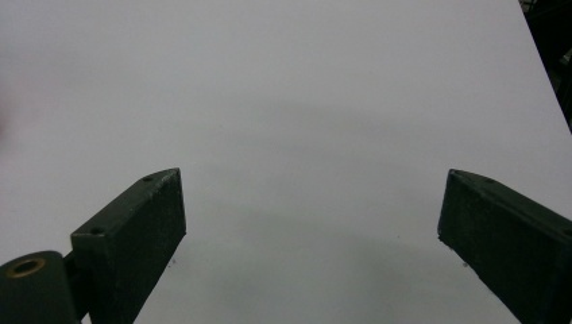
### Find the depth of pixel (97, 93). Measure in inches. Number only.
6.5

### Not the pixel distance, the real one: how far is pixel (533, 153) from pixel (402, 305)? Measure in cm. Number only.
11.2

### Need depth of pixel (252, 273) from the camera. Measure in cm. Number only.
11.6

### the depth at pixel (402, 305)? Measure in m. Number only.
0.111

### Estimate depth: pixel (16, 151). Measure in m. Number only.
0.142

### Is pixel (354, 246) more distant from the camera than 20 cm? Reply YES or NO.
NO

